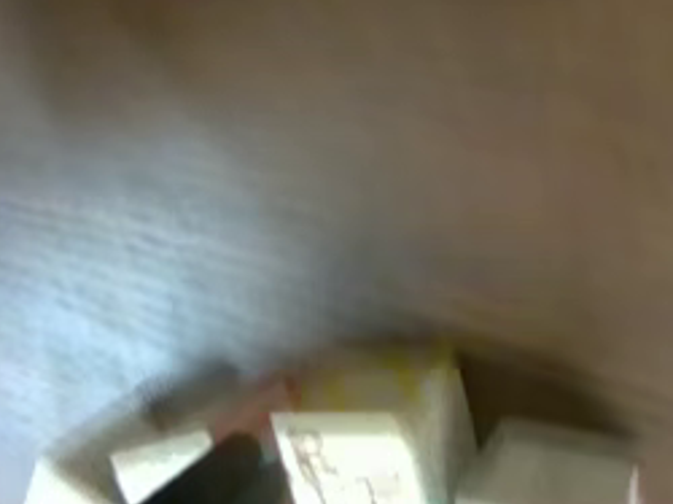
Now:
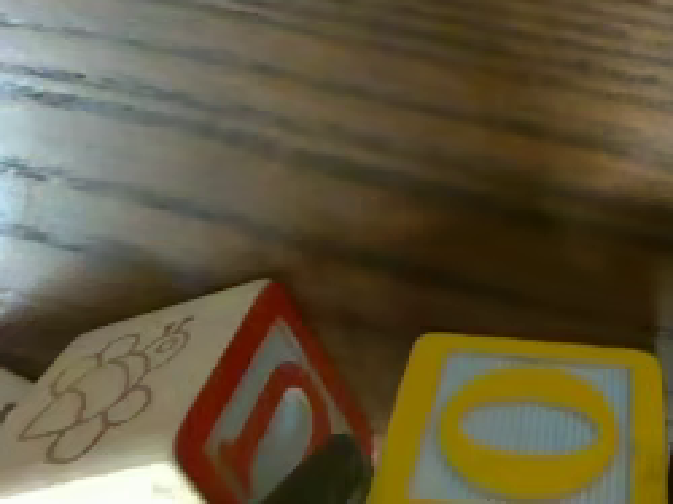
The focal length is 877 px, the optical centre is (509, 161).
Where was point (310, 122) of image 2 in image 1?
[297, 288]
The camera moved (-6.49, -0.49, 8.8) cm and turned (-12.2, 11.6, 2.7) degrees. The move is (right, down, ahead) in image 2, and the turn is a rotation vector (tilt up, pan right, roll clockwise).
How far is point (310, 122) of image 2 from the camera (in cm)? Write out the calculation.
Match in image 1: (297, 288)
Lens distortion: small
Without the rotation = (297, 288) rotated by (12.2, -11.6, -2.7) degrees = (101, 117)
Shift in x = 101 - 310 = -209 px
Pixels from centre = 101 - 509 = -408 px
Depth = (focal length × move right - pixels from centre × move ahead) / shift = (877 × (-6.49) - (-408) × 8.8) / (-209) = (-5691.73 - (-3590.4)) / (-209) = -2101.33 / (-209) = 10.1 cm
